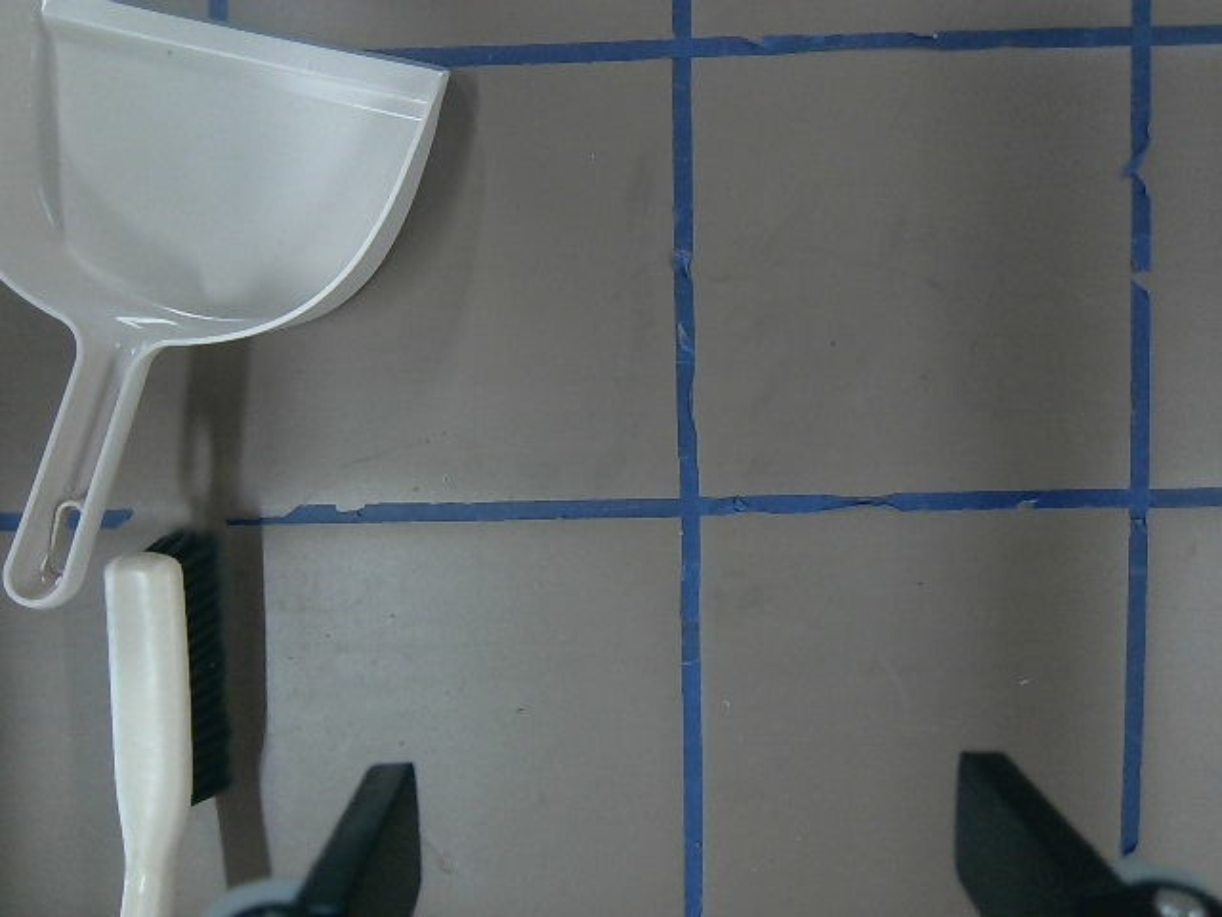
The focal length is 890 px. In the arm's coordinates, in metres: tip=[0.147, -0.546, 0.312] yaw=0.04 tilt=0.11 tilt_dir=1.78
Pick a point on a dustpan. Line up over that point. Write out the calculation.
Dustpan: at (210, 180)
Spot straight below the gripper: (652, 567)
Offset right in the picture ≈ -0.226 m
Offset up in the picture ≈ 0.209 m
Picture right, in the arm's axes = (cos(yaw), sin(yaw)) = (cos(0.04), sin(0.04)) = (0.999, 0.040)
Picture up, in the arm's axes = (-sin(yaw), cos(yaw)) = (-0.040, 0.999)
Move = offset right × picture right + offset up × picture up = -0.226 × (0.999, 0.040) + 0.209 × (-0.040, 0.999) = (-0.234, 0.200) m
Goal = tip + move = (0.147, -0.546) + (-0.234, 0.200) = (-0.087, -0.346) m
Length of the move = √((-0.234)² + 0.200²) = 0.308 m
Lined up already (within 0.02 m)? 0.308 ≥ 0.02, so no
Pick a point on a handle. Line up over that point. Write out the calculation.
Handle: at (65, 507)
Spot straight below the gripper: (652, 567)
Offset right in the picture ≈ -0.266 m
Offset up in the picture ≈ 0.043 m
Picture right, in the arm's axes = (cos(yaw), sin(yaw)) = (cos(0.04), sin(0.04)) = (0.999, 0.040)
Picture up, in the arm's axes = (-sin(yaw), cos(yaw)) = (-0.040, 0.999)
Move = offset right × picture right + offset up × picture up = -0.266 × (0.999, 0.040) + 0.043 × (-0.040, 0.999) = (-0.267, 0.032) m
Goal = tip + move = (0.147, -0.546) + (-0.267, 0.032) = (-0.120, -0.514) m
Length of the move = √((-0.267)² + 0.032²) = 0.269 m
Lined up already (within 0.02 m)? 0.269 ≥ 0.02, so no
